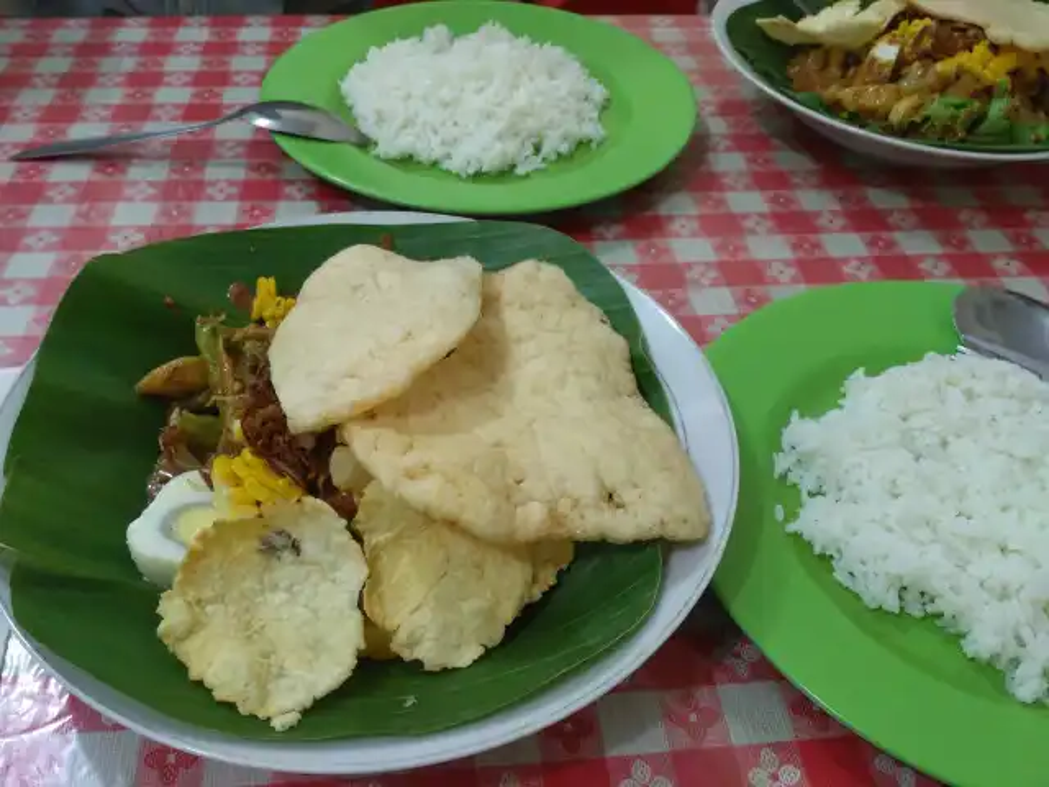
### Not the pixel distance, the real one: how far is the boiled egg half at pixel (x=171, y=527) from the white rice at pixel (x=474, y=102)?
(1) 13.6 cm (2) 63.0 cm (3) 135.8 cm (4) 29.2 cm
4

### What's the camera depth reading for the boiled egg half at pixel (x=171, y=527)?
(1) 101.1 cm (2) 49.6 cm (3) 419.1 cm (4) 205.8 cm
2

### Is the white rice at pixel (x=474, y=102) or is the white prawn cracker at pixel (x=535, y=428) the farther one from the camera?
(1) the white rice (2) the white prawn cracker
1

### Out of the surface at (x=36, y=117) and the surface at (x=612, y=453), which is closer in?
(1) the surface at (x=612, y=453) (2) the surface at (x=36, y=117)
1

### For this image, determine the depth of the metal spoon at pixel (x=254, y=115).
(1) 67.5 cm (2) 107.9 cm (3) 42.2 cm
1

### What is the distance between the camera and the surface at (x=859, y=664)?
(1) 208.0 cm (2) 78.4 cm (3) 127.7 cm (4) 48.1 cm
4

### Give me the range from the camera to the spoon handle at pixel (x=108, y=141).
(1) 123.1 cm (2) 227.2 cm (3) 66.7 cm (4) 36.2 cm
3

### Distance of the surface at (x=428, y=74) from the lens?
(1) 27.5 cm (2) 71.1 cm (3) 44.2 cm (4) 114.4 cm
2

